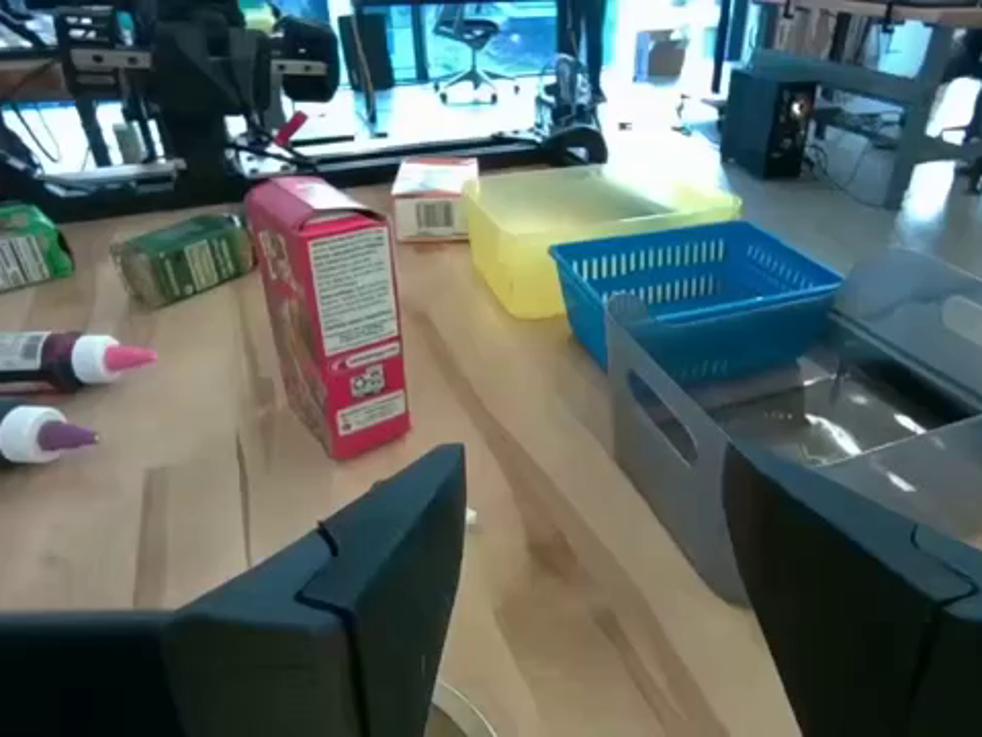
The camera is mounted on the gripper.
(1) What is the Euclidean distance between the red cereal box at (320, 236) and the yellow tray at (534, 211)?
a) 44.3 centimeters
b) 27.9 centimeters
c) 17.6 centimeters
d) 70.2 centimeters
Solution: b
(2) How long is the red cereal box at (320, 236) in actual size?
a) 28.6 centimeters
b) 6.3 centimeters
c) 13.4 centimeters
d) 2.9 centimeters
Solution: c
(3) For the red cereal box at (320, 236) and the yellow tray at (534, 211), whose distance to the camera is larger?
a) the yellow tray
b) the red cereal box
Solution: a
